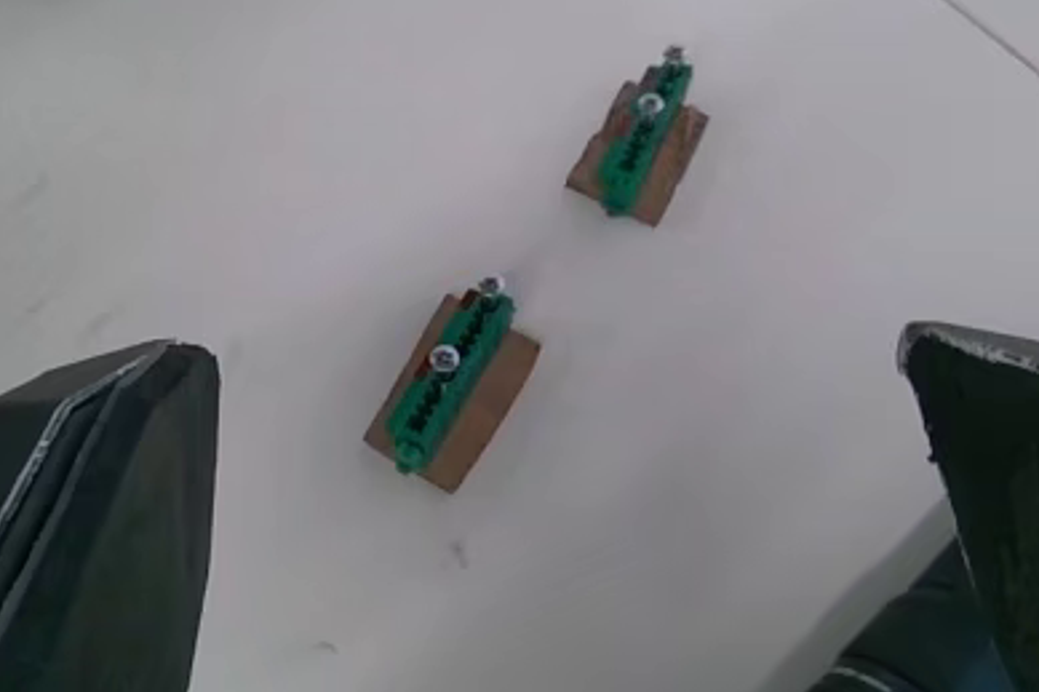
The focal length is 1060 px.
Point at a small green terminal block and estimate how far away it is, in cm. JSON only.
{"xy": [471, 337], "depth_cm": 24.1}
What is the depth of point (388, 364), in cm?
25.3
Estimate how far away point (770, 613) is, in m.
0.229
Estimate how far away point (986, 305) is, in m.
0.261
